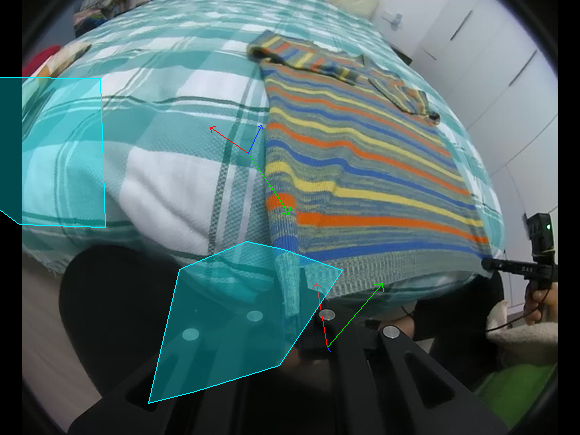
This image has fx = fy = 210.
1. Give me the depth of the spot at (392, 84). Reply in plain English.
By my estimate, the spot at (392, 84) is 366 millimetres from the camera.
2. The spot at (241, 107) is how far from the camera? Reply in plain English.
The camera is separated from the spot at (241, 107) by 182 millimetres.
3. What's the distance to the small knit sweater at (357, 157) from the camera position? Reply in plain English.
Seen from the camera, the small knit sweater at (357, 157) lies at a depth of 189 millimetres.
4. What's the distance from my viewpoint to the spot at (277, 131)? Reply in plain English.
By my estimate, the spot at (277, 131) is 166 millimetres from the camera.
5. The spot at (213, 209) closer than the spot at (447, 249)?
Yep
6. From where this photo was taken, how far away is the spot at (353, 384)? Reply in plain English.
Looking through the camera, the spot at (353, 384) is about 42 millimetres away.
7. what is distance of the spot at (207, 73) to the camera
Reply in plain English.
The distance between the lens and the spot at (207, 73) is 199 millimetres.
